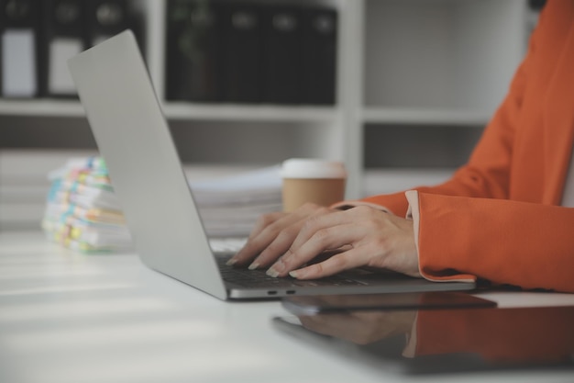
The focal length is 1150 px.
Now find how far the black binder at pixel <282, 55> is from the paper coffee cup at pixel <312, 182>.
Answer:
1.08 m
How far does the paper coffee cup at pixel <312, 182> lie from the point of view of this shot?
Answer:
1.45 m
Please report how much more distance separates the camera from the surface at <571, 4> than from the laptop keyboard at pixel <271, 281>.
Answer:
0.47 m
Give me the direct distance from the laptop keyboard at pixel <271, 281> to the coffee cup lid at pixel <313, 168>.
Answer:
0.38 m
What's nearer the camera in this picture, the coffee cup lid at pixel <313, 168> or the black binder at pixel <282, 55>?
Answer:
the coffee cup lid
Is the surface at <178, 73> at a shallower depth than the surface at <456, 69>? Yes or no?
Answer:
yes
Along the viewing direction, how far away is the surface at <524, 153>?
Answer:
1.56 m
